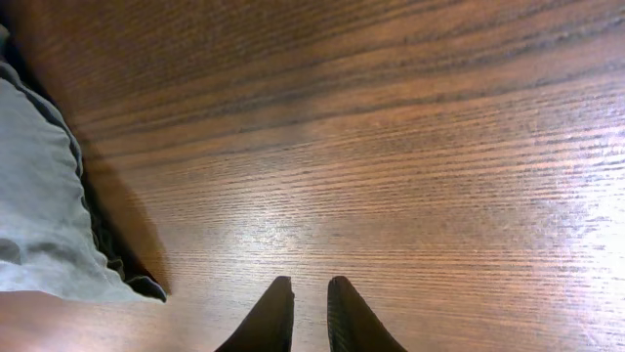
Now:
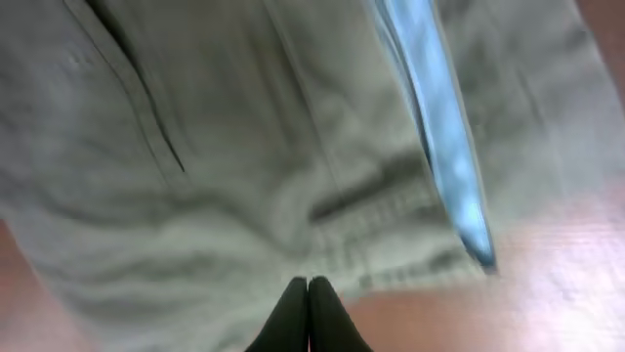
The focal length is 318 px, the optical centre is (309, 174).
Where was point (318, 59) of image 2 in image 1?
out of view
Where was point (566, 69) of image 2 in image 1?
out of view
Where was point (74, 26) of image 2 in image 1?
out of view
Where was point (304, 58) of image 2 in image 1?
out of view
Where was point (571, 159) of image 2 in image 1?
out of view
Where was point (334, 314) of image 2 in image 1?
on the gripper
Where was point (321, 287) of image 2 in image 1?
on the gripper
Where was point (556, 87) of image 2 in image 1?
out of view
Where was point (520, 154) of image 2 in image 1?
out of view
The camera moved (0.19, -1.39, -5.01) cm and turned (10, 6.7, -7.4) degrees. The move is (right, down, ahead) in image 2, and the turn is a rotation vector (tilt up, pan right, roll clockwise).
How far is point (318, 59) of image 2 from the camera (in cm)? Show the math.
Match in image 1: out of view, so can't triangulate
Depth ≈ 15.3 cm
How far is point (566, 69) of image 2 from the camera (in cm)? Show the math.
Match in image 1: out of view, so can't triangulate
Depth ≈ 12.4 cm
